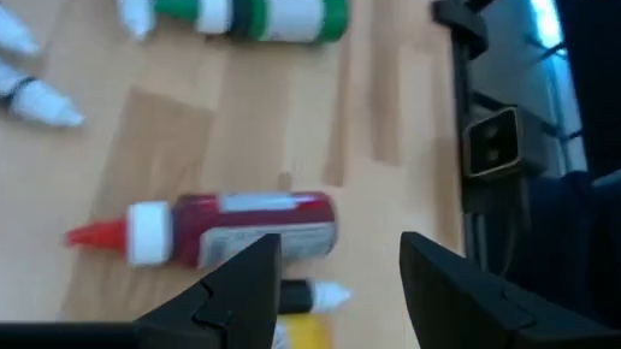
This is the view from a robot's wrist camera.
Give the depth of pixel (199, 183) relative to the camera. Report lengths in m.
0.209
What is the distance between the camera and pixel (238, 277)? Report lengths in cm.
7.6
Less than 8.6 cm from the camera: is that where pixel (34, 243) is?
no
